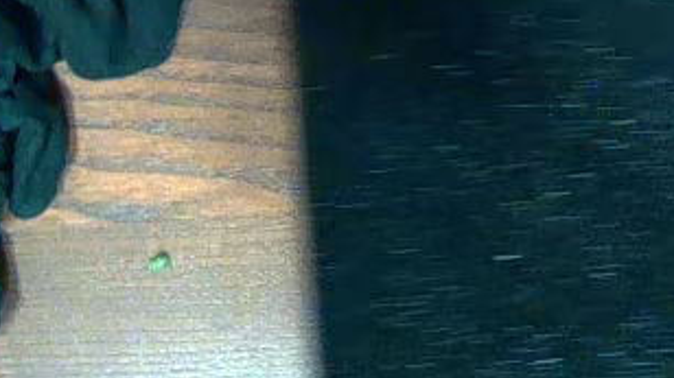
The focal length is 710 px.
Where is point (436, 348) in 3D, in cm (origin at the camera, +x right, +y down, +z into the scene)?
(4.0, 6.4, 28.1)

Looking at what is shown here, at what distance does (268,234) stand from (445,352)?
0.085m

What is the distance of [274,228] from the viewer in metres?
0.285

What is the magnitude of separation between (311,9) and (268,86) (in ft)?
0.122

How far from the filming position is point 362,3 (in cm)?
29.7

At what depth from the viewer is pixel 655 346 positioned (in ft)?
0.929

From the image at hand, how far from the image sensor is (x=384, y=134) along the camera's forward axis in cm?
29.0

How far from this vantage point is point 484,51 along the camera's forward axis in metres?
0.295

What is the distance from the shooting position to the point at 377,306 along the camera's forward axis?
11.13 inches

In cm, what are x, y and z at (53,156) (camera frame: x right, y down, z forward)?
(-10.5, -1.2, 27.1)

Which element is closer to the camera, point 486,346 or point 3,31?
point 3,31

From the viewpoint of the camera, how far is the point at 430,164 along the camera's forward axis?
289 millimetres

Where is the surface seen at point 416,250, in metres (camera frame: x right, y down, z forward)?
(0.033, 0.025, 0.285)

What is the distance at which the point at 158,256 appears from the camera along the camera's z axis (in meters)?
0.282

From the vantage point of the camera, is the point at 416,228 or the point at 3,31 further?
the point at 416,228

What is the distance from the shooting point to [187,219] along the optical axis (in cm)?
28.4

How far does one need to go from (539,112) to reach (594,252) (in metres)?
0.062

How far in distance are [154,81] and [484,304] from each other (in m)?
0.160

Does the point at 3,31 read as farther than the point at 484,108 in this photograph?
No

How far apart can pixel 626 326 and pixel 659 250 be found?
0.114 feet

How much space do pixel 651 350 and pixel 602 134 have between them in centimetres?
9.1
